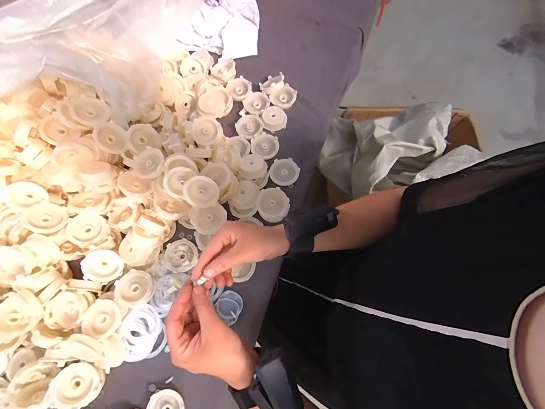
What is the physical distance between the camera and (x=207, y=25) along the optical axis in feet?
1.93

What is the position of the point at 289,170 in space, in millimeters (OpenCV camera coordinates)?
(32, -64, 476)

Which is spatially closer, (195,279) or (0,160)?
(195,279)

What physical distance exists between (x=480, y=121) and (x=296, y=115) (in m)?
1.45

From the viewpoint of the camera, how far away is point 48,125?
1.350 feet

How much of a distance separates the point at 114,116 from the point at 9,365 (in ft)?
1.34

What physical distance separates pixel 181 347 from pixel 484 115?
183.2 cm

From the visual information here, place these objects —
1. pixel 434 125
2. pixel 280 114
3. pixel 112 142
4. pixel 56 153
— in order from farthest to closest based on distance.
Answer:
1. pixel 434 125
2. pixel 280 114
3. pixel 112 142
4. pixel 56 153

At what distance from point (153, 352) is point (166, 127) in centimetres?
38.2

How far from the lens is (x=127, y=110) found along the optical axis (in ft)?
1.43

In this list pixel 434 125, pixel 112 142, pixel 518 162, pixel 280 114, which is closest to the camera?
pixel 518 162

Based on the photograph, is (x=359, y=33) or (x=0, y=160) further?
(x=359, y=33)

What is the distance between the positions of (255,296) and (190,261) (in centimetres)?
12.9

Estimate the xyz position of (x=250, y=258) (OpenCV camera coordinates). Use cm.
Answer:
(-2.8, 6.9, 32.3)

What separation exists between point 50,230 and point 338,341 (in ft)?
1.67

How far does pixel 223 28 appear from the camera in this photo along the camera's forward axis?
0.58m

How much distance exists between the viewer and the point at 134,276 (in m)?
0.41

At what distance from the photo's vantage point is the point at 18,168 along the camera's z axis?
15.76 inches

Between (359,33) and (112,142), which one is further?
(359,33)

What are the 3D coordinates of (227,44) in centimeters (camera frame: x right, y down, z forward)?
(-10.3, -36.4, 58.1)

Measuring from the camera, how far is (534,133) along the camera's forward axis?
1.39 m

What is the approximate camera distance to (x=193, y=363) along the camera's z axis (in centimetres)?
27.5

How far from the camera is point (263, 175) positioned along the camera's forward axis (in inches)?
18.55
